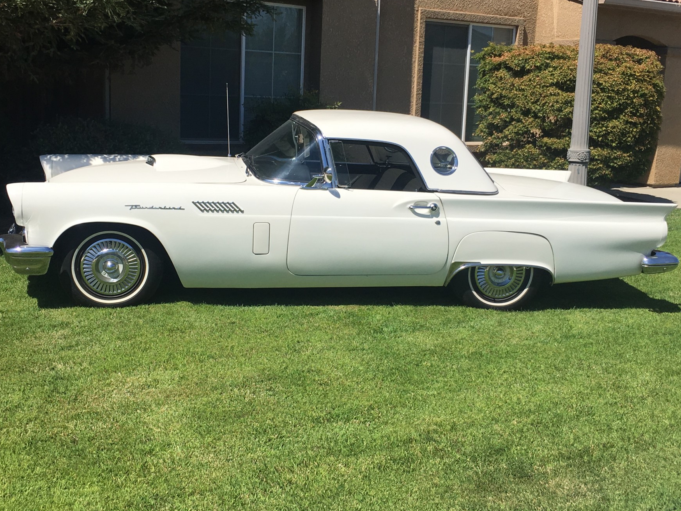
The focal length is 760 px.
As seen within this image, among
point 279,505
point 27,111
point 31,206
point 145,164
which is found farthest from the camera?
point 27,111

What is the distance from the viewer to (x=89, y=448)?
3.45 metres

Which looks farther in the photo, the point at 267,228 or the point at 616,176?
the point at 616,176

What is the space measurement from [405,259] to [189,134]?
19.2 ft

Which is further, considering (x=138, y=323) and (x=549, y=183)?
(x=549, y=183)

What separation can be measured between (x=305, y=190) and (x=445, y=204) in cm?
103

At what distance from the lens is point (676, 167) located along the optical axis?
13396 millimetres

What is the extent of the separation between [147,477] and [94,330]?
6.00ft

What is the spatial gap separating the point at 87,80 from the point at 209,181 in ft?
17.5

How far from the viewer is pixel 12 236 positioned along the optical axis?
16.9 feet

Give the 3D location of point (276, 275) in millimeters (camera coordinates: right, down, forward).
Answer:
(-457, 145, 5379)

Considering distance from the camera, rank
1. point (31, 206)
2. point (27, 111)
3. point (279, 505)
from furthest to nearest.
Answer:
point (27, 111)
point (31, 206)
point (279, 505)

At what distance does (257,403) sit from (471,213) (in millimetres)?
2359

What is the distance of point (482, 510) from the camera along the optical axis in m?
3.18

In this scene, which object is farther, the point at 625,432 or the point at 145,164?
the point at 145,164

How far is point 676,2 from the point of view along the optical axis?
1249 cm

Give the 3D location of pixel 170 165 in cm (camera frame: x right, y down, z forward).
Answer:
(-137, -73, 606)

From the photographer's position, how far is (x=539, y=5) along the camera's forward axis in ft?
42.4

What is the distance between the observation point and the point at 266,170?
5594 millimetres

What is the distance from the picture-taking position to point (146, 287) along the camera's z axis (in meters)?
5.30

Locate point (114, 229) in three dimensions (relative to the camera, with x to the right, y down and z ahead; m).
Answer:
(-1.54, -0.18, 5.14)

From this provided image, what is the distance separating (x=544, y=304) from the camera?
20.1 feet

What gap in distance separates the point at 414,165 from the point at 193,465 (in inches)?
118
